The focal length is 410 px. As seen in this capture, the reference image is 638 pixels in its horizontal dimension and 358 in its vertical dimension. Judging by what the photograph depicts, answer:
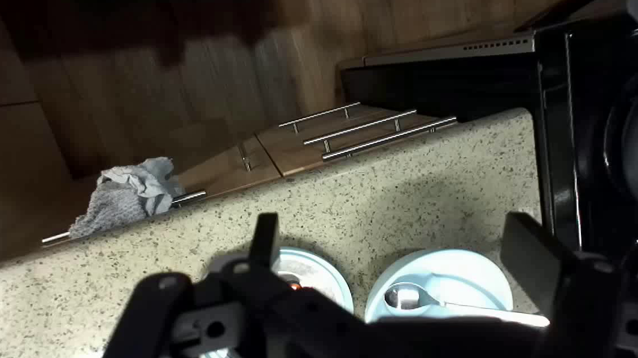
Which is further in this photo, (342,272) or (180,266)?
(342,272)

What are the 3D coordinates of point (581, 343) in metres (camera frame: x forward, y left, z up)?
(0.079, -0.051, -0.032)

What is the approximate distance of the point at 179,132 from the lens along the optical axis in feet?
4.00

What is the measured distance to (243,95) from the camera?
1.24 m

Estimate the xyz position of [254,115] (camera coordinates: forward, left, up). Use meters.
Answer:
(1.260, 0.194, 0.193)

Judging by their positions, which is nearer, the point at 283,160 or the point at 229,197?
the point at 229,197

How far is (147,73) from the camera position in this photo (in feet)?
3.83

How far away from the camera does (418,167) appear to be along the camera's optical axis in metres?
0.51

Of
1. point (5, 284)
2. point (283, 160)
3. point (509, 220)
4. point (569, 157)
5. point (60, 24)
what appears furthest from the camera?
point (60, 24)

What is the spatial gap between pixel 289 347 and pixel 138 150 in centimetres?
123.3

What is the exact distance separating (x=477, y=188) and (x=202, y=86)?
0.91 m

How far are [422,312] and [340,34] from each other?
0.96 metres

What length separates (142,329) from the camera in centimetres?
8.9

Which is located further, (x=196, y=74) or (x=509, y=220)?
(x=196, y=74)

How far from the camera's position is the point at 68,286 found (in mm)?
439

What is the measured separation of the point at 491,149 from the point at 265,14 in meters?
0.89

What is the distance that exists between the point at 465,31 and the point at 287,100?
2.058ft

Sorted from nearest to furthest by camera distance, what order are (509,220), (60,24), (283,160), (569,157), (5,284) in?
(509,220) → (5,284) → (569,157) → (283,160) → (60,24)

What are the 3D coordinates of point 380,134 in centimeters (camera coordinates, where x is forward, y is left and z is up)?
(65.6, -9.7, 7.0)

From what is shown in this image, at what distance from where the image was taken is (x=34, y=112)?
101.8 cm

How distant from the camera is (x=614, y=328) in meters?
0.09

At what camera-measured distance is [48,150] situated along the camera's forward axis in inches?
40.51

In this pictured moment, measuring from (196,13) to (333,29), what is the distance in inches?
15.58
